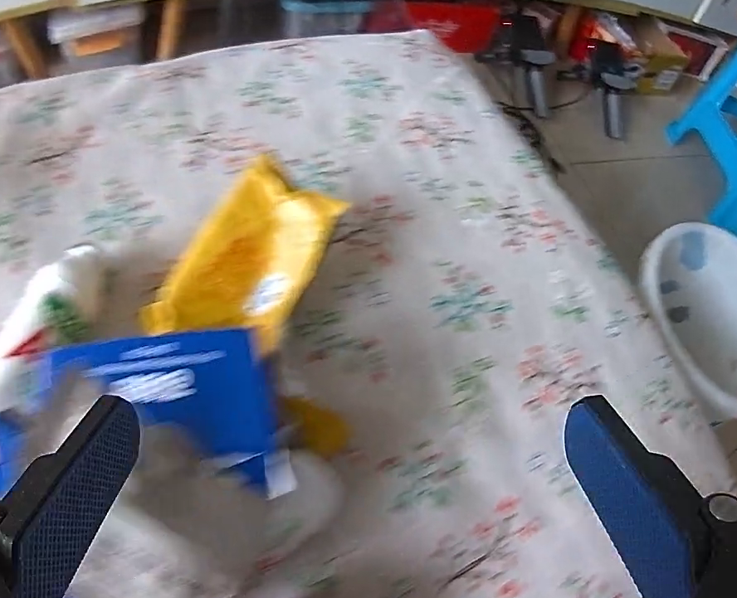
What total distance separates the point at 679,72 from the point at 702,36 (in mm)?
225

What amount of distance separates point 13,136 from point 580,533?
45.0cm

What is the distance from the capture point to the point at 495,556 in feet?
0.749

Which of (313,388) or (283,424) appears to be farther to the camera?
(313,388)

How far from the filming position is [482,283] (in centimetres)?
31.0

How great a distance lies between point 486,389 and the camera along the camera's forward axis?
27.5 centimetres

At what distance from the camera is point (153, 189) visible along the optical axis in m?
0.301

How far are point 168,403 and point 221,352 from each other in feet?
0.093

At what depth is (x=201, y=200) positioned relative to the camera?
304mm

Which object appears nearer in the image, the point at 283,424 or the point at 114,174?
the point at 283,424

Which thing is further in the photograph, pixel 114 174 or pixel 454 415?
pixel 114 174

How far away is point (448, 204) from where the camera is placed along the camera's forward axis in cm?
33.7

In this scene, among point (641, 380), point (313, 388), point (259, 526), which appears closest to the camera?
point (259, 526)

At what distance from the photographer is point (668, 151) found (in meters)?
1.003

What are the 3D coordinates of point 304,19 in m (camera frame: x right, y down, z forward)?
(-0.118, -0.514, 0.833)

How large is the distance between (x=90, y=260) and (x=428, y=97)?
0.947ft

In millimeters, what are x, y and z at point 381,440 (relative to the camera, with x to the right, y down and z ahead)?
(7, 72, 250)

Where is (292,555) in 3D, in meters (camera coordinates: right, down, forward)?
(-0.034, 0.120, 0.214)

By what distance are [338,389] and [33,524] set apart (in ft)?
0.661

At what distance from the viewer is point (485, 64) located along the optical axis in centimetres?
98.6

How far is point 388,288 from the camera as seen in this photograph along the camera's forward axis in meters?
0.296

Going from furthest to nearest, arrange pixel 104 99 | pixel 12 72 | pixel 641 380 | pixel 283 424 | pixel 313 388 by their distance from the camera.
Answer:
pixel 12 72, pixel 104 99, pixel 641 380, pixel 313 388, pixel 283 424

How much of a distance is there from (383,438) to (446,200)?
16.9 cm
